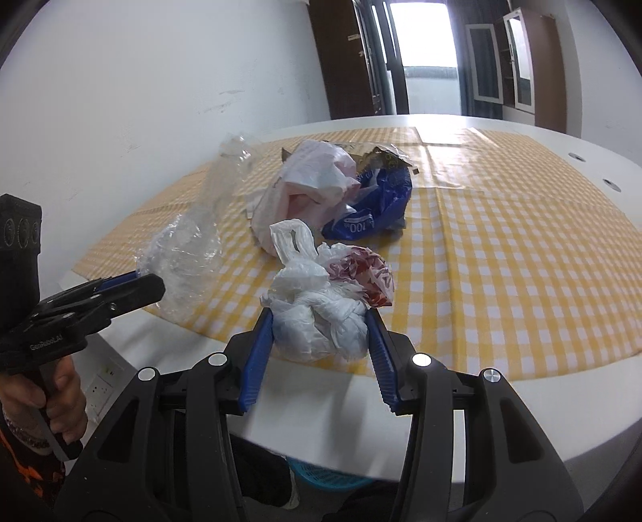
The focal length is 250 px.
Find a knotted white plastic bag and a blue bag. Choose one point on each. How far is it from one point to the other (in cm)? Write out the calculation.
Knotted white plastic bag: at (317, 312), depth: about 10.2 cm
Blue bag: at (382, 209), depth: about 21.8 cm
Offset across the image: about 8.8 cm
Depth offset = 21.8 - 10.2 = 11.6 cm
Distance = sqrt(offset across the image^2 + depth offset^2) = sqrt(8.8^2 + 11.6^2) = 14.6 cm
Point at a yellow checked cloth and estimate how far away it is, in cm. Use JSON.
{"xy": [516, 265], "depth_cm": 16.0}
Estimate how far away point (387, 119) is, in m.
0.808
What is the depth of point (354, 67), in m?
1.789
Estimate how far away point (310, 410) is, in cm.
11.6
